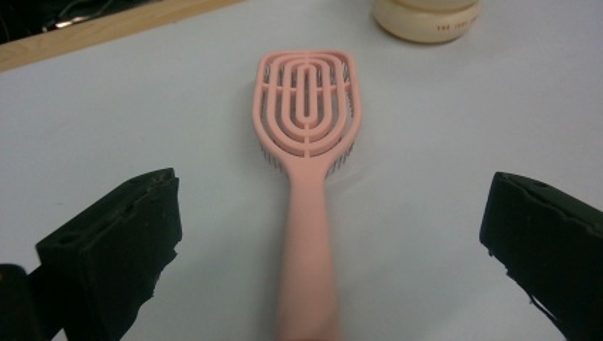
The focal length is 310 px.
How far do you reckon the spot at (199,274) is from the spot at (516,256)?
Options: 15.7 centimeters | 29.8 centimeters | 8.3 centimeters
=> 15.7 centimeters
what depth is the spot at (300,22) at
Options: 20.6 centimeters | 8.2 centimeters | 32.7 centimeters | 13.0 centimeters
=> 32.7 centimeters
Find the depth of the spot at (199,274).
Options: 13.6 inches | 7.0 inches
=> 7.0 inches
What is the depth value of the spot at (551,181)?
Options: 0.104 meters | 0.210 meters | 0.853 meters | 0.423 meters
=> 0.210 meters
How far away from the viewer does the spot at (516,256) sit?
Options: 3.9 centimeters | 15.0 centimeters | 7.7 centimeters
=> 7.7 centimeters
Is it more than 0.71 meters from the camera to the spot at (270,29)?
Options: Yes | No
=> No
